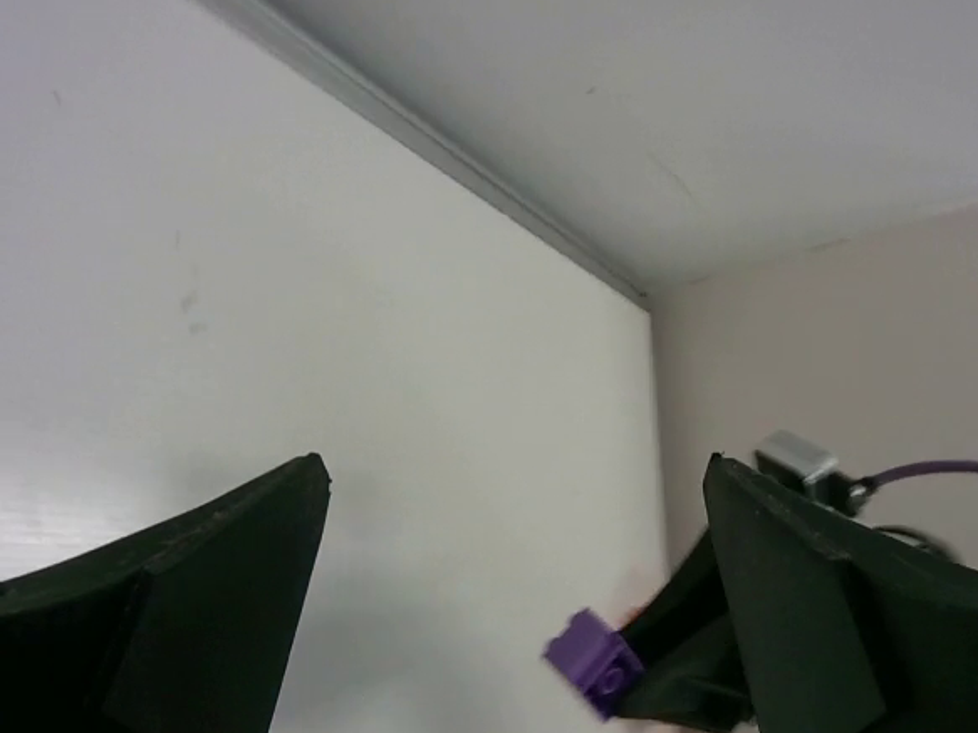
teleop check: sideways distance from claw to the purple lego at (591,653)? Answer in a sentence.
I need to move sideways to line up with the purple lego at (591,653), and the move is 2.9 centimetres to the right.

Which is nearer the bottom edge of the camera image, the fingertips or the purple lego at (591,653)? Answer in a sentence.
The purple lego at (591,653) is nearer the bottom of the camera image than the fingertips.

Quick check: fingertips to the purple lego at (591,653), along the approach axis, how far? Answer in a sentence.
The along-axis distance from the fingertips to the purple lego at (591,653) works out to 2.0 centimetres.

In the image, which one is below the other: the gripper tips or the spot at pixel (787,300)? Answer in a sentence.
The gripper tips appear below the spot at pixel (787,300) in the image.

